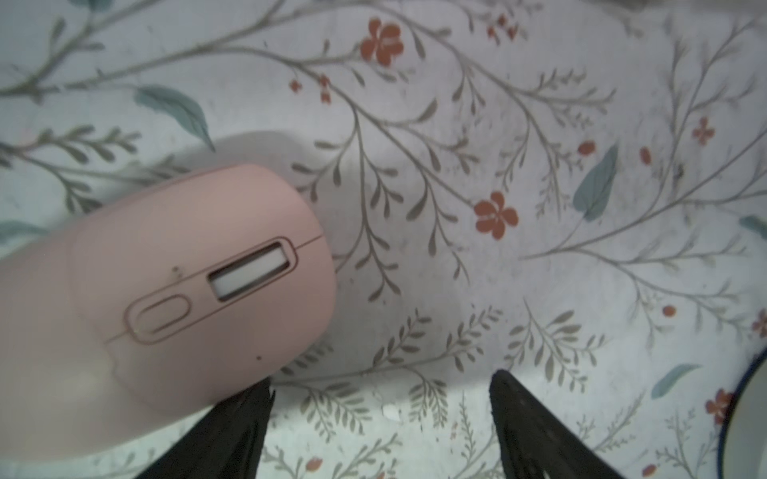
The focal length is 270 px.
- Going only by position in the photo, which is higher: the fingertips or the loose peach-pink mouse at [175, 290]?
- the loose peach-pink mouse at [175, 290]
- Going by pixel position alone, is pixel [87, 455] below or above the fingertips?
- below
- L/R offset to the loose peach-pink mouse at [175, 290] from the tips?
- left: 5.3 cm
